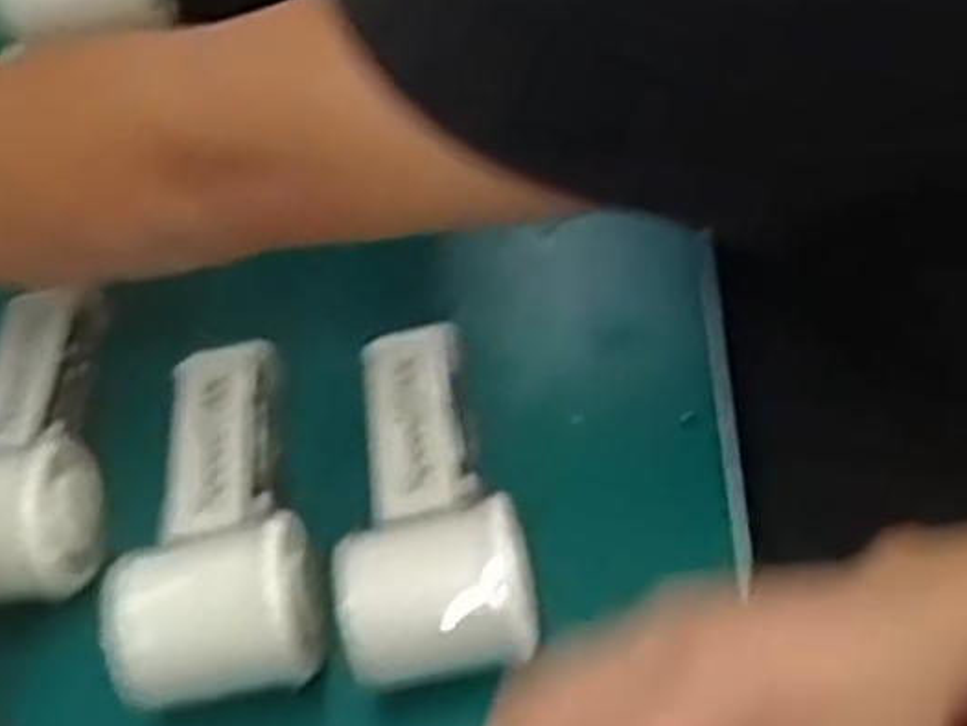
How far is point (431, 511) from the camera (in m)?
0.434
